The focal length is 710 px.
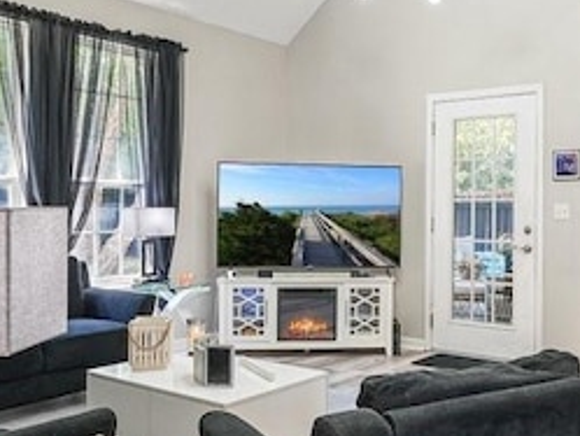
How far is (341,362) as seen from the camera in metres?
5.45

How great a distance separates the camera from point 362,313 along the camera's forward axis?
569 cm

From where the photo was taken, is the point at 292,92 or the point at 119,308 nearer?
the point at 119,308

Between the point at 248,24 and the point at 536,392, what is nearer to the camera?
the point at 536,392

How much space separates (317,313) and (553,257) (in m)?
1.93

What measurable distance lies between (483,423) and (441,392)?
6.2 inches

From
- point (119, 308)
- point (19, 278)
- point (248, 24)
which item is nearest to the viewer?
point (19, 278)

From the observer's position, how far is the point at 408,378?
5.17ft

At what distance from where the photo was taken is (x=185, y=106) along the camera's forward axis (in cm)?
606

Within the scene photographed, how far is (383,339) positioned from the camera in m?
5.62

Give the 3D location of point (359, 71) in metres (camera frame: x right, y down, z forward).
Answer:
(0.65, -1.29, 6.23)

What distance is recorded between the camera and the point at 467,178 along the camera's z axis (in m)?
5.49

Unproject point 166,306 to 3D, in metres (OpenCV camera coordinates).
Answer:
(-0.83, 0.63, 5.31)

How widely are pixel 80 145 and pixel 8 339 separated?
4.30m

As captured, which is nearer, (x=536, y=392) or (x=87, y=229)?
(x=536, y=392)

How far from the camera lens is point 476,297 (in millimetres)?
5445

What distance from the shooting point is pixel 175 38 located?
6028 mm

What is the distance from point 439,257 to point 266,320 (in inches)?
57.9

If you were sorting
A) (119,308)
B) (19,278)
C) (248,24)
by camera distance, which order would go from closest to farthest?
1. (19,278)
2. (119,308)
3. (248,24)

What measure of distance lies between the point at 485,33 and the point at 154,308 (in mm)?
3135

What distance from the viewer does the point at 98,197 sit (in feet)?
18.4

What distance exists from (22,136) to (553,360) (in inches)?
163

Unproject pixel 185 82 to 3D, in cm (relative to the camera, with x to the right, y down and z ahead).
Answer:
(-80, -110, 606)
